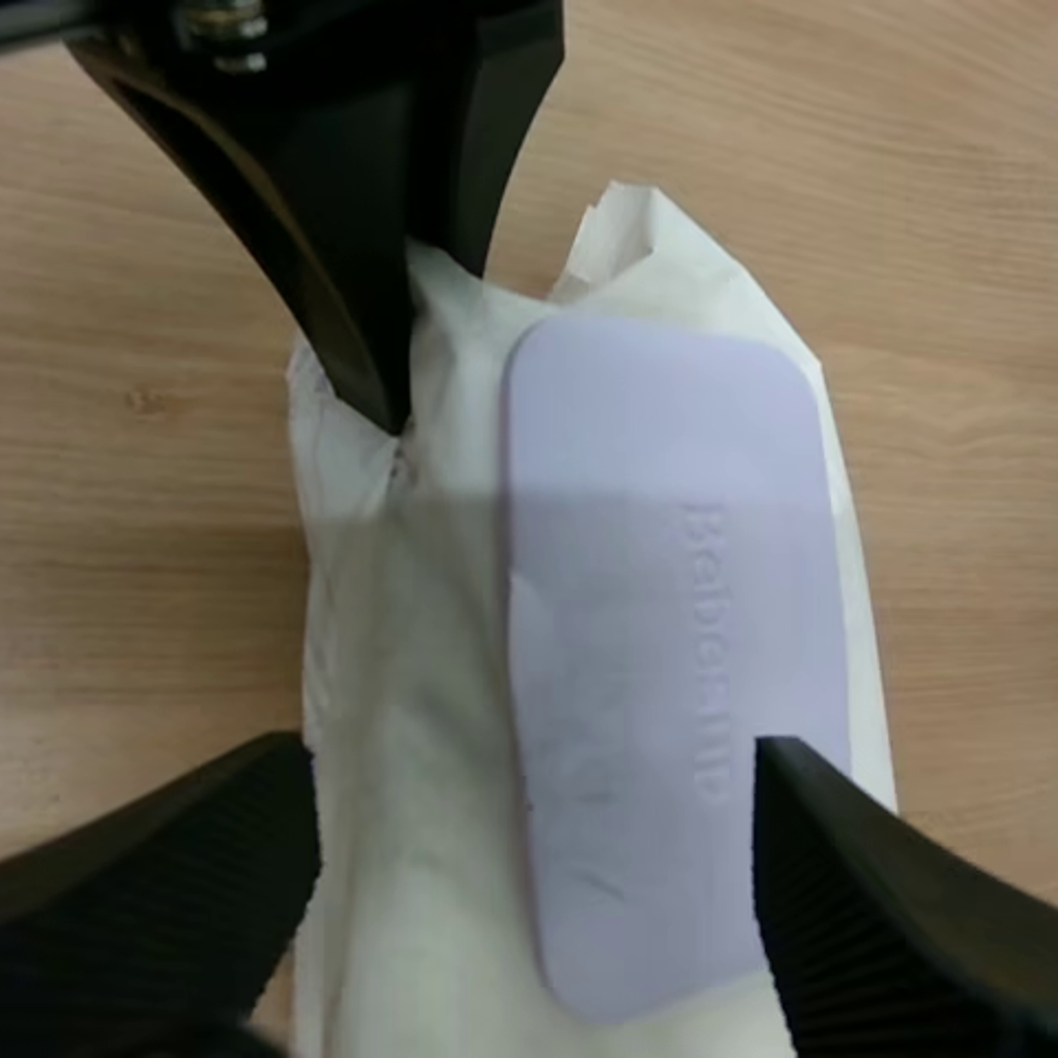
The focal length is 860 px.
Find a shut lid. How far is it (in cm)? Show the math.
Position in the image: (668, 664)
Endpoints: (660, 324), (695, 993)
Span in pixels = √((695 - 660)² + (993 - 324)²) = 670 px
Real span ≈ 11.5 cm
Depth = focal length × real span / span in pixels = 860 × 11.5 / 670 = 14.8 cm
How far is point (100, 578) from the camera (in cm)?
16.9
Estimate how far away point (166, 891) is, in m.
0.082
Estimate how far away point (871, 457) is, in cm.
27.2
